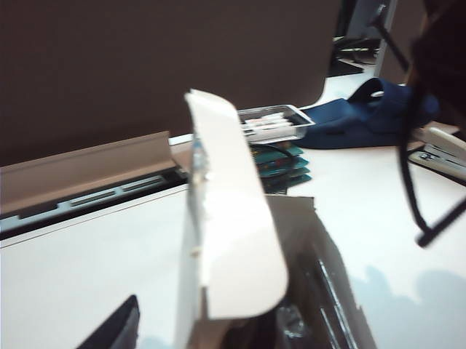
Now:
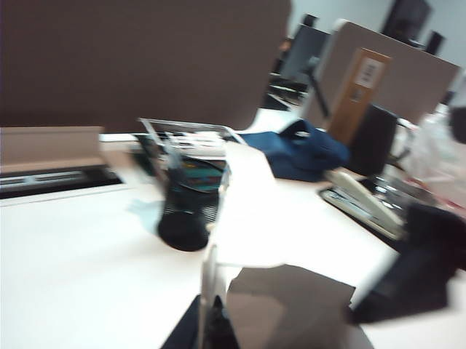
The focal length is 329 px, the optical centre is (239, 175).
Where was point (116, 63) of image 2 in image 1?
[168, 68]
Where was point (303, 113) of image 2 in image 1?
[378, 71]
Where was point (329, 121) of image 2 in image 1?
[409, 72]
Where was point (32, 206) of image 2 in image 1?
[118, 214]
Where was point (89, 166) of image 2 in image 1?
[164, 170]
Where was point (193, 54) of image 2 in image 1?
[240, 39]
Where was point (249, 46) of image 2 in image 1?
[298, 13]
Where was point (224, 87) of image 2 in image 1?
[280, 64]
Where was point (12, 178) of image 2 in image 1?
[103, 192]
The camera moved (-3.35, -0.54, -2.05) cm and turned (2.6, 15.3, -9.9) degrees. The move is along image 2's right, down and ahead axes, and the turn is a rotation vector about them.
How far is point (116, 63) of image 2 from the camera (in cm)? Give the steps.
In image 1: (168, 68)
Lens distortion: small
With the camera's turn undone = (168, 68) rotated by (-2.6, -15.3, 9.9) degrees = (91, 56)
Shift in x = 91 − 116 = -25 px
Pixels from centre = 91 − 239 = -148 px
Depth = (focal length × move right − pixels from centre × move ahead) ÷ shift = (329 × (-3.35) − (-148) × (-2.05)) ÷ (-25) = (-1102.15 − 303.4) ÷ (-25) = -1405.55 ÷ (-25) = 56.2 cm
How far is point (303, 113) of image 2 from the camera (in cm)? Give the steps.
In image 1: (378, 71)
Lens distortion: small
With the camera's turn undone = (378, 71) rotated by (-2.6, -15.3, 9.9) degrees = (295, 110)
Shift in x = 295 − 303 = -8 px, too small to triangulate
Estimated depth ≈ 99.3 cm
